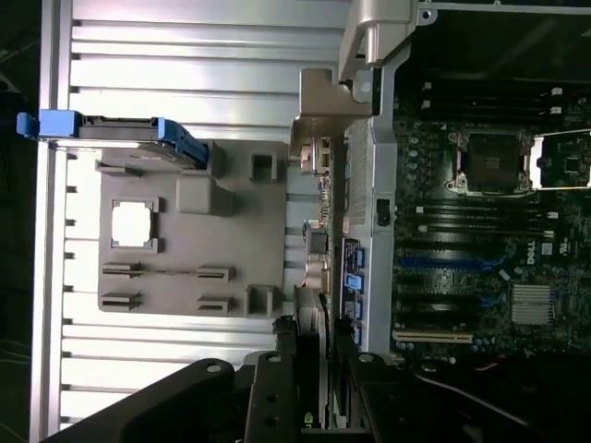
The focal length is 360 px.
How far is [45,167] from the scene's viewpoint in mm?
433

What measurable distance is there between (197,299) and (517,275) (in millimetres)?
369

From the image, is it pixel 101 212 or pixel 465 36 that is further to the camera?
pixel 101 212

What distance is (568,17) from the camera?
28.3 centimetres

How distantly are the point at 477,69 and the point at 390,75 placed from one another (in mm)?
178

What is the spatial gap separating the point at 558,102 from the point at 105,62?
0.52 metres

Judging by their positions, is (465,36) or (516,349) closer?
(465,36)

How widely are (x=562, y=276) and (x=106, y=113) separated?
567 millimetres

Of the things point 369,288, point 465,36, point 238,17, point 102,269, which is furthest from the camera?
point 238,17

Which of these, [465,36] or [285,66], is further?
[285,66]

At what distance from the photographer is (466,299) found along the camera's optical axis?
40.9 cm

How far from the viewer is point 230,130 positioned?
0.43 meters

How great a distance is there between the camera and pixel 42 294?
0.43 m

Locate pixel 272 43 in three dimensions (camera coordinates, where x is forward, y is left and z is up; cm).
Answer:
(43.0, 2.6, 21.7)

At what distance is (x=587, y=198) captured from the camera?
1.339 feet

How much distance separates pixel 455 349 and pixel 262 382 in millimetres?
381

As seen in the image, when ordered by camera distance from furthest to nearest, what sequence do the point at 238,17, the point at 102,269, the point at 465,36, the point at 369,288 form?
1. the point at 238,17
2. the point at 102,269
3. the point at 465,36
4. the point at 369,288

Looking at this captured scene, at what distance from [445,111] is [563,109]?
13.5cm

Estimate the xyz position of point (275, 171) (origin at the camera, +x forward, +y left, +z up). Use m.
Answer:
(0.388, 0.020, 0.058)

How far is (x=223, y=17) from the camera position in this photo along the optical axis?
0.43m

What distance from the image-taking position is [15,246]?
1.30m

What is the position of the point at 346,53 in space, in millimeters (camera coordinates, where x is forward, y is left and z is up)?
(320, -46, 153)

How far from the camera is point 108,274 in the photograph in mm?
404
